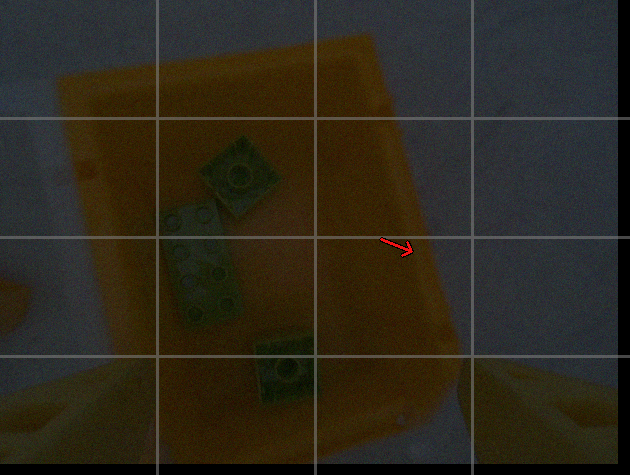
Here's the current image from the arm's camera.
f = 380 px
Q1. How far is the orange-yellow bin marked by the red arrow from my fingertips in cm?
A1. 7.3

